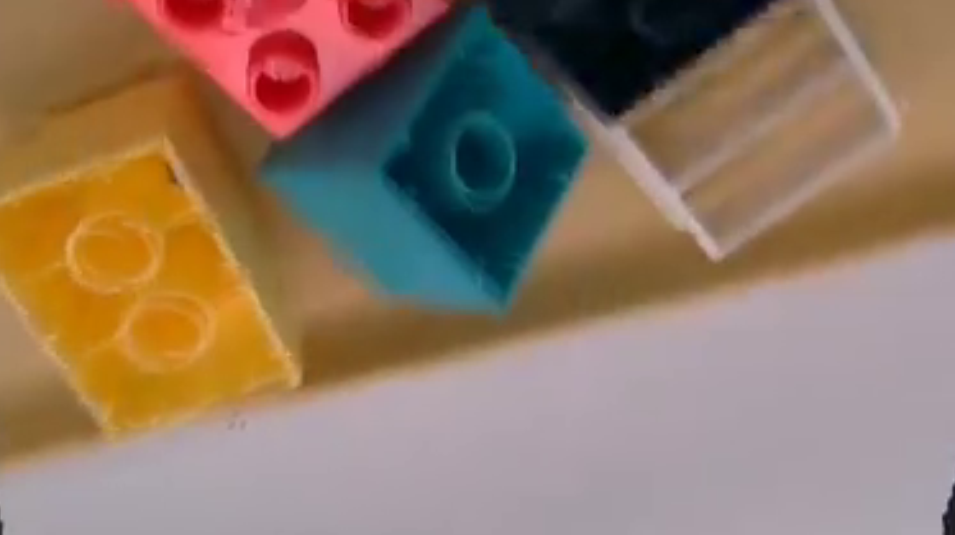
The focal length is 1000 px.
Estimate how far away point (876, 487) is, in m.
0.234
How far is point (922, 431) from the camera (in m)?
0.226
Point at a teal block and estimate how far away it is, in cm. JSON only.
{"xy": [436, 175], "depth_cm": 14.6}
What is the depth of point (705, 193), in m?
0.171
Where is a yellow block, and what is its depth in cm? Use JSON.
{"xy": [111, 218], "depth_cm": 14.4}
